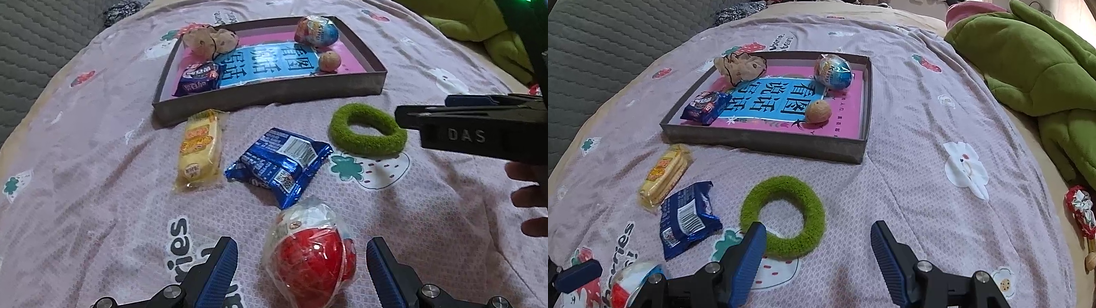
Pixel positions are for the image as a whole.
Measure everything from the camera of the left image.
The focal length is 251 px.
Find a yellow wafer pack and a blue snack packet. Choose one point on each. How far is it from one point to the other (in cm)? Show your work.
Yellow wafer pack: pixel (198, 150), depth ≈ 21.4 cm
Blue snack packet: pixel (279, 164), depth ≈ 19.8 cm
Difference across the image ≈ 7.9 cm
Depth difference = 21.4 - 19.8 = 1.6 cm
Straight-line distance = √(difference across the image² + depth difference²) = √(7.9² + 1.6²) = 8.1 cm
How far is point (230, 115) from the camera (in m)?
0.28
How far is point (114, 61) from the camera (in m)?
0.39
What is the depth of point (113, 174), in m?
0.21
